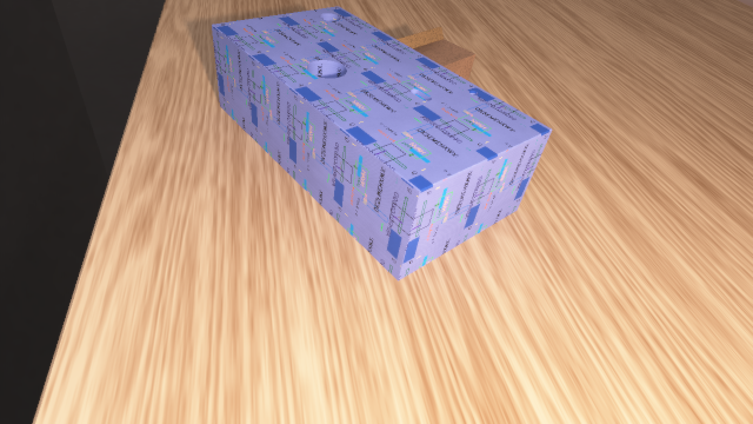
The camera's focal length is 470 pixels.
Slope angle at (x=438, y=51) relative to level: 0°
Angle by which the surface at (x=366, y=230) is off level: 90°
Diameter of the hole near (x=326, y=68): 2.6 cm
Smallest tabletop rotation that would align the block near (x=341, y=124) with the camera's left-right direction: 50°
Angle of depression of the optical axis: 41°
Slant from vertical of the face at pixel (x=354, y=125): 90°
